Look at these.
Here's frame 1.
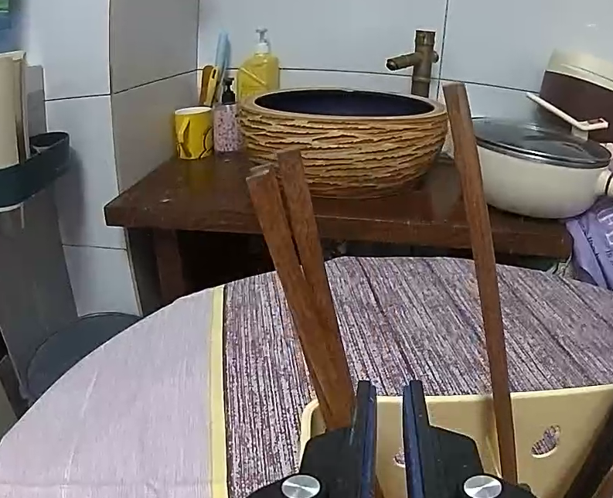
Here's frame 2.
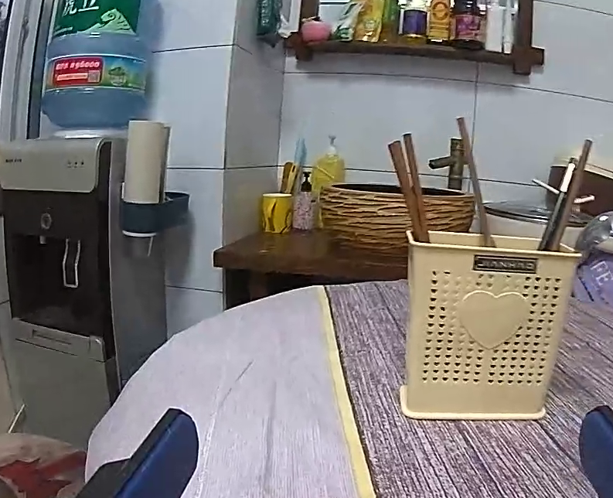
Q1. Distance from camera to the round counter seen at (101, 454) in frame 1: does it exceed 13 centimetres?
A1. yes

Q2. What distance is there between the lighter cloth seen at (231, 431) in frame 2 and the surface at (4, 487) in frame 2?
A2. 28.4 centimetres

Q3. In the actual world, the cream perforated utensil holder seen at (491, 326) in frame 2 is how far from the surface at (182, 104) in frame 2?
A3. 96.1 centimetres

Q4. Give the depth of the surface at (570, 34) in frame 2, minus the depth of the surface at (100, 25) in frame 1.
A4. 48.5 centimetres

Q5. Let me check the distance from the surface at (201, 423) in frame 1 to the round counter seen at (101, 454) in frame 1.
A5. 8.4 centimetres

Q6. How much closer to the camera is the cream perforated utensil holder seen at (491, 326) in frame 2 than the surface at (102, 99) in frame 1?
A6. 40.5 centimetres

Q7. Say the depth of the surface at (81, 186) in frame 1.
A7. 84.1 centimetres

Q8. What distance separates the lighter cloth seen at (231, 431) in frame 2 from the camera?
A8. 36.4 centimetres

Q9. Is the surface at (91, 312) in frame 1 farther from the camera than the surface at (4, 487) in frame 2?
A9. yes

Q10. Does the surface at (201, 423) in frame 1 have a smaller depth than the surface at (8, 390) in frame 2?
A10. yes

